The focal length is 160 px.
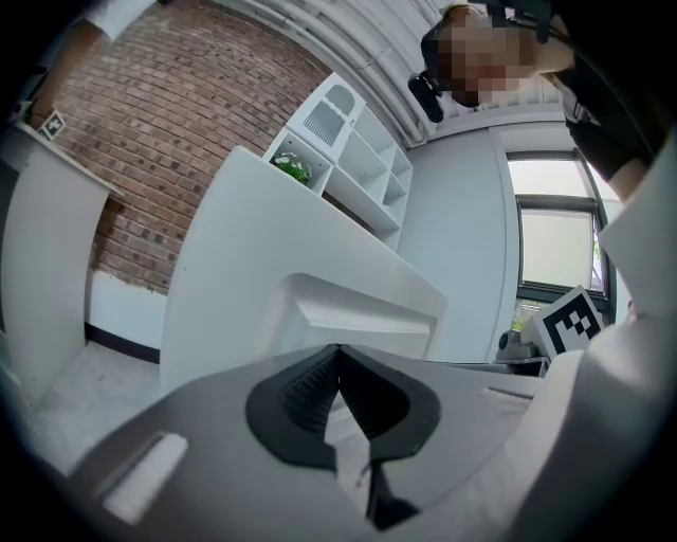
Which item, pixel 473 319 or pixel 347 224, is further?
pixel 473 319

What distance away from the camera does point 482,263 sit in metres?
0.950

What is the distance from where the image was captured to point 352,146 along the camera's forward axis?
0.907 metres

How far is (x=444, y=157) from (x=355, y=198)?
1403mm

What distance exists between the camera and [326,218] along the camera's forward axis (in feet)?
0.350

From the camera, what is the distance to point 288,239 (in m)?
0.097

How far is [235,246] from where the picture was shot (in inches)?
3.16

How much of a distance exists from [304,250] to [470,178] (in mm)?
1851

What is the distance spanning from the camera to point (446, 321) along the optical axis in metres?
1.024

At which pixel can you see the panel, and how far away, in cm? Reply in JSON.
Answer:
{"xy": [243, 276], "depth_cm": 8.4}

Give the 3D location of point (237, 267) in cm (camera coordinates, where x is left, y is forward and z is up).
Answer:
(5.7, 8.2, 0.1)

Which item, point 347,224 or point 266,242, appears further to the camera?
point 347,224

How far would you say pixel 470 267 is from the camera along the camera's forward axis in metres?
1.011

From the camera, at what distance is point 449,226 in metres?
1.210

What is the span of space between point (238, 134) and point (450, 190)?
5.767 feet

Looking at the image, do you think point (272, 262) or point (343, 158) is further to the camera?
point (343, 158)

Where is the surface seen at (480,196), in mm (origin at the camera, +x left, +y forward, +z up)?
(-1241, 1047, 630)

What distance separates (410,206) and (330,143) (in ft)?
3.861
